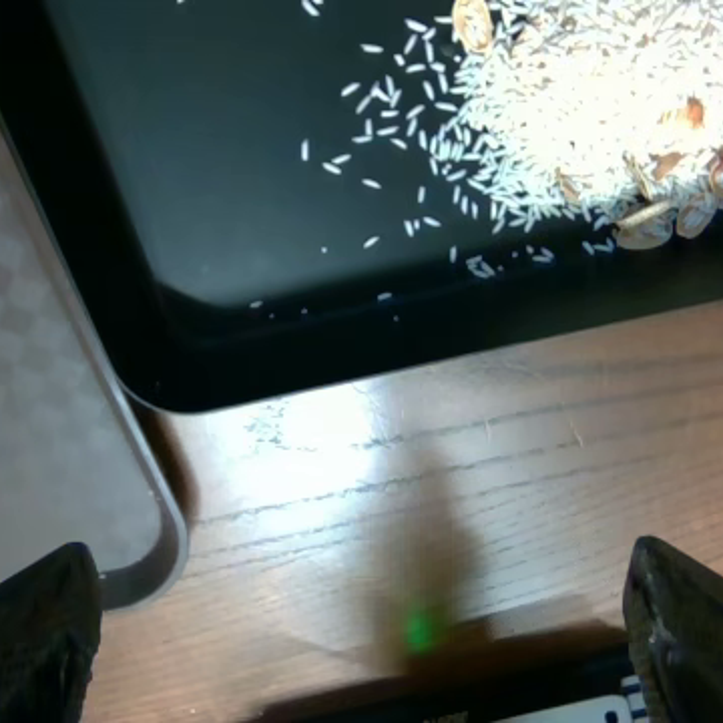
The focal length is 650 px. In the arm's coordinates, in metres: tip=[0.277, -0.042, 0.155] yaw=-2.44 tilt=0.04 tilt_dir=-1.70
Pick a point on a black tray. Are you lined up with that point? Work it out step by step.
Black tray: at (209, 77)
Going straight down, the gripper lands at: (341, 276)
Error right in the picture: about -0.044 m
Error up in the picture: about 0.070 m
Picture right, in the arm's axes = (cos(yaw), sin(yaw)) = (cos(-2.44), sin(-2.44)) = (-0.764, -0.645)
Picture up, in the arm's axes = (-sin(yaw), cos(yaw)) = (0.645, -0.764)
Move = error right * picture right + error up * picture up = -0.044 * (-0.764, -0.645) + 0.070 * (0.645, -0.764) = (0.079, -0.025) m
New position = tip + move = (0.277, -0.042) + (0.079, -0.025) = (0.356, -0.067) m
Distance to move = sqrt(0.079^2 + (-0.025)^2) = 0.083 m
Lined up (within 0.02 m)? 0.083 >= 0.02, so no
